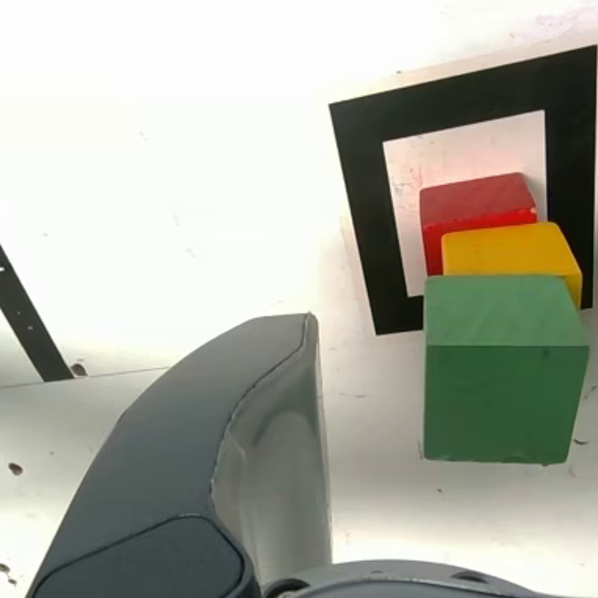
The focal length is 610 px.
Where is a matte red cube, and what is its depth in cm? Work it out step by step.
Position in the image: (487, 202)
Edge pixels: (423, 232), (536, 213)
Size in the image = sqrt((536 - 423)^2 + (232 - 213)^2) = 115 px
Physical size ≈ 3.9 cm
Depth = focal length * physical size / size in the image = 610 * 3.9 / 115 = 20.7 cm
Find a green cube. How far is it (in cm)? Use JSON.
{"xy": [507, 345], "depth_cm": 15.4}
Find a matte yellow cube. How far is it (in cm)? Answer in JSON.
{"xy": [525, 249], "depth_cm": 19.8}
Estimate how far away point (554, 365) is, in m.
0.154
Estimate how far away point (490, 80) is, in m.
0.224
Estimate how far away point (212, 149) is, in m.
0.253
